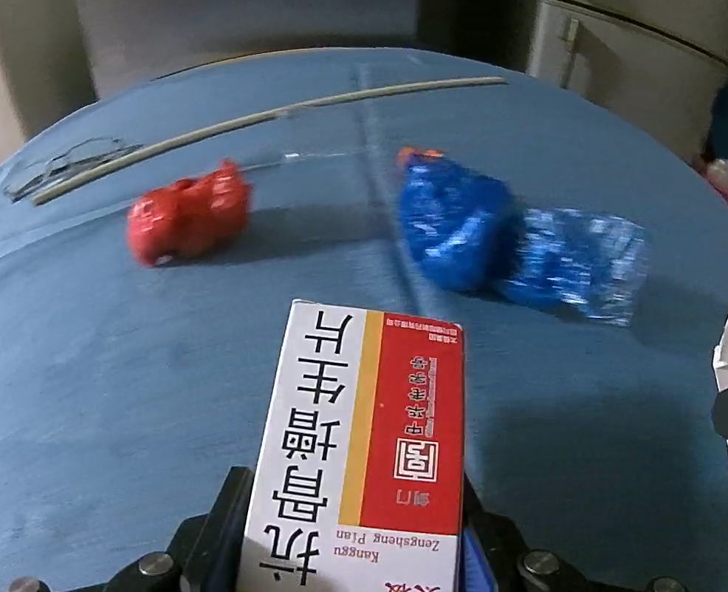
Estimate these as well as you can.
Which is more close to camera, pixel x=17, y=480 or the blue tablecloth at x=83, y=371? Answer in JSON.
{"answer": "pixel x=17, y=480"}

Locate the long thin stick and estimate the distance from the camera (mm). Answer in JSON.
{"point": [233, 123], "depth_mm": 410}

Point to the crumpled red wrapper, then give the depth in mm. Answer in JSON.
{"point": [188, 216], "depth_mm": 244}

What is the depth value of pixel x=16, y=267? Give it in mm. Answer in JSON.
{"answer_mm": 271}

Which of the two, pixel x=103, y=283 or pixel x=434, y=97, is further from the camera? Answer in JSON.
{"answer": "pixel x=434, y=97"}

